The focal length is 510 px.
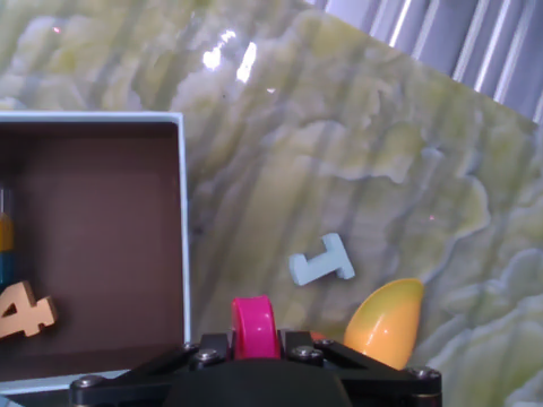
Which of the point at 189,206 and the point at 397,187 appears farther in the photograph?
the point at 397,187

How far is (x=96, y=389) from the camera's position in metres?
0.114

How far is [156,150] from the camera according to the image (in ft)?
1.160

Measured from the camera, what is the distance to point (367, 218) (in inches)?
15.14

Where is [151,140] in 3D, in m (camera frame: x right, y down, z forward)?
(-0.084, -0.044, 0.353)

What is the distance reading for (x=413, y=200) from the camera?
1.288 feet

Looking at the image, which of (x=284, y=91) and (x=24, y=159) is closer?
(x=24, y=159)

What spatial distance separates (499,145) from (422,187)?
0.074 metres

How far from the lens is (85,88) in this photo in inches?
13.67

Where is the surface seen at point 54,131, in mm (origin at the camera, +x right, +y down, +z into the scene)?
(-136, -45, 320)

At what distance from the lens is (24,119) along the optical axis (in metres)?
0.279

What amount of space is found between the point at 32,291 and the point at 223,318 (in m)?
0.127

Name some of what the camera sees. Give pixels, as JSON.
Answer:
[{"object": "box wall", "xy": [181, 226]}]

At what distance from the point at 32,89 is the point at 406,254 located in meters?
0.291

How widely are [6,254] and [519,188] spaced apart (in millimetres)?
377

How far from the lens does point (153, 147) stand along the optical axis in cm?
35.3

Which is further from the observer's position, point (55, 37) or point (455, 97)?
point (455, 97)

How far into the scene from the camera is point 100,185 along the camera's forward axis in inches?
13.59
